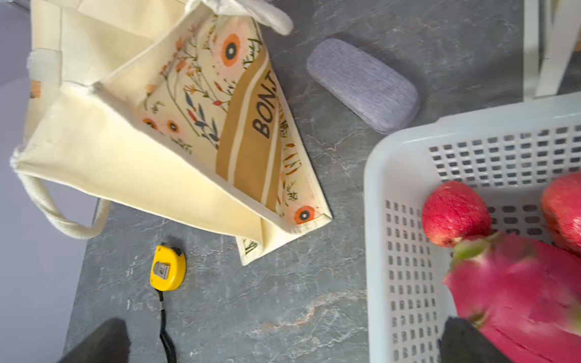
Camera-to-point (381, 149) range?
282 millimetres
Which is the closer of the two, point (283, 103) or point (565, 47)?
Point (565, 47)
Say whether point (492, 153) sits closer to the lens than point (303, 5) does. (yes/no)
Yes
Along the viewing direction, how far away is point (50, 245)?
674 millimetres
